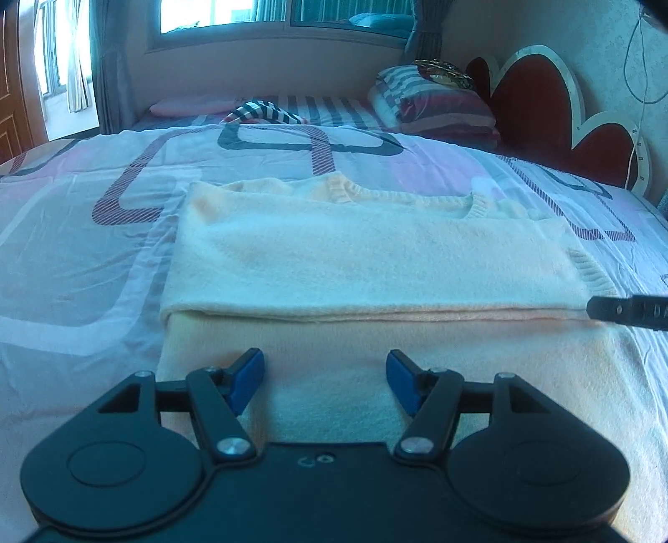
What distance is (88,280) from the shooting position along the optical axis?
183 mm

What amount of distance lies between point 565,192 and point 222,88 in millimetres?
1820

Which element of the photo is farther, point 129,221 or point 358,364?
point 129,221

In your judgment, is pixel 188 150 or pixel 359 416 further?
pixel 188 150

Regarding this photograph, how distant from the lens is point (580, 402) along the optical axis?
142mm

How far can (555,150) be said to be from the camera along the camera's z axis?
98.9cm

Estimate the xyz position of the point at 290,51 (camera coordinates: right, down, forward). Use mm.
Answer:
(-211, -1354, 1437)

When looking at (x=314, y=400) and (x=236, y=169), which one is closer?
(x=314, y=400)

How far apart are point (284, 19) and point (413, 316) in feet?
6.485

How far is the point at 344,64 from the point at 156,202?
70.22 inches

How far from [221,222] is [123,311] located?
0.333ft

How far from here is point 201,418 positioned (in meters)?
0.069

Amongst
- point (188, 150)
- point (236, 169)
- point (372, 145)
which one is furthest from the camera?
point (372, 145)

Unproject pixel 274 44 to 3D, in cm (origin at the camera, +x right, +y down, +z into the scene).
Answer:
(-30.4, -138.4, 139.7)

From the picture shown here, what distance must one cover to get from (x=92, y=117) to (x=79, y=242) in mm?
3724

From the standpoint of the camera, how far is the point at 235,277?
17.9 centimetres

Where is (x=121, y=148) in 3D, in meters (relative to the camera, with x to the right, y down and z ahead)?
(-0.301, -0.197, 0.352)

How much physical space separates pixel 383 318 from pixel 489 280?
0.302 ft

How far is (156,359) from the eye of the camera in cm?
14.9

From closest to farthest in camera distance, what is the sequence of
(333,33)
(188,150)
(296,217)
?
(296,217) < (188,150) < (333,33)

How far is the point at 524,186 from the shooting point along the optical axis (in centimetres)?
37.6

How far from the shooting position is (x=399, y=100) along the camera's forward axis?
1233mm

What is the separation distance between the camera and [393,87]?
132.1cm
